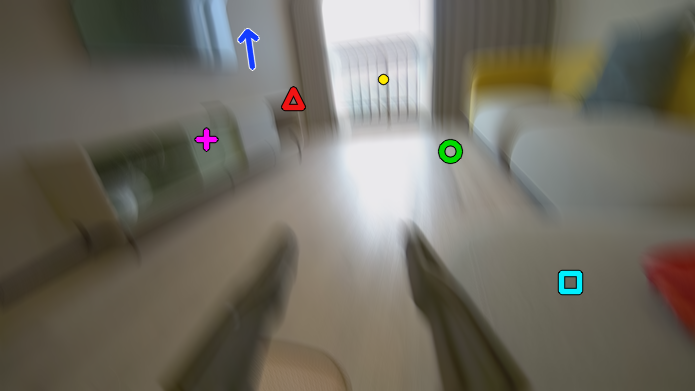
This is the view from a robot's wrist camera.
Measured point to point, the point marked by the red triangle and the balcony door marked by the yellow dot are one hundred twenty-six centimetres apart.
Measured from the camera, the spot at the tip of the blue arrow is two hundred fifty-nine centimetres away.
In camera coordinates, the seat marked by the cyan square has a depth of thirty-two centimetres.
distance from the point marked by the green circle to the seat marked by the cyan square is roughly two hundred five centimetres
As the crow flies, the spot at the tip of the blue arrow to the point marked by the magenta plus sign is one hundred sixty-one centimetres.
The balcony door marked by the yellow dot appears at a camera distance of three hundred sixty-nine centimetres.
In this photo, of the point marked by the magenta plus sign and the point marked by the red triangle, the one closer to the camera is the point marked by the magenta plus sign.
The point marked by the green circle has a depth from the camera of two hundred twenty-three centimetres.
